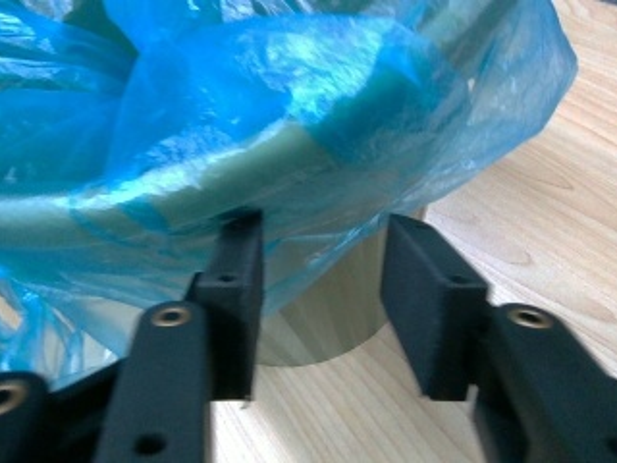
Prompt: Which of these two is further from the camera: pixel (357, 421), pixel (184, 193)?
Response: pixel (357, 421)

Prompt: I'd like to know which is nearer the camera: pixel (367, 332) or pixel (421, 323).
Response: pixel (421, 323)

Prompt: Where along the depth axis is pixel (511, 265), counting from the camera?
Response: 266 millimetres

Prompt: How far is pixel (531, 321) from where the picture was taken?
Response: 69 millimetres

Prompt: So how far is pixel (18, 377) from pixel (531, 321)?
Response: 77 millimetres

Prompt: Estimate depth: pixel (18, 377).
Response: 55 millimetres

